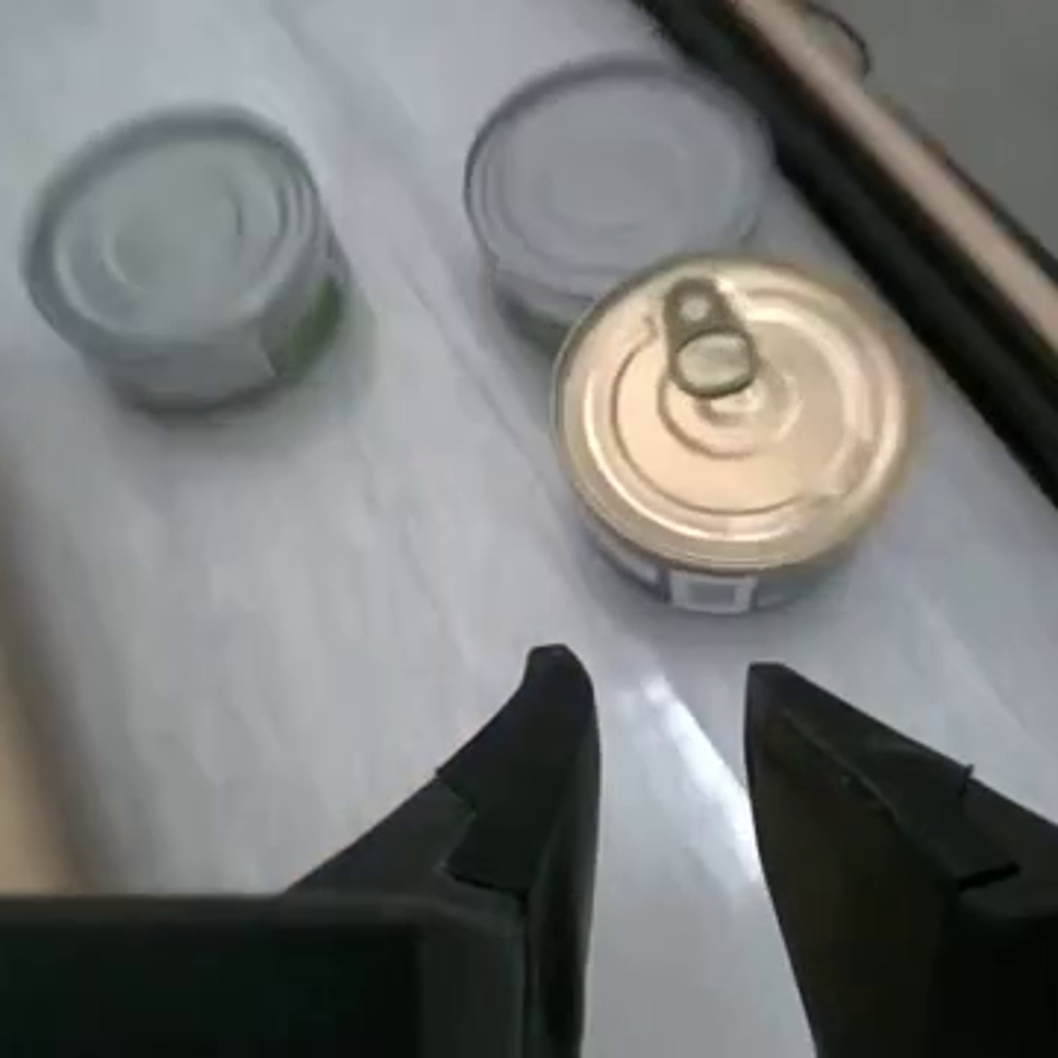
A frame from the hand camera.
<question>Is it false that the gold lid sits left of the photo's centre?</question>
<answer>Yes</answer>
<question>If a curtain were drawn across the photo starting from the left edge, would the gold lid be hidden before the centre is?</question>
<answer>No</answer>
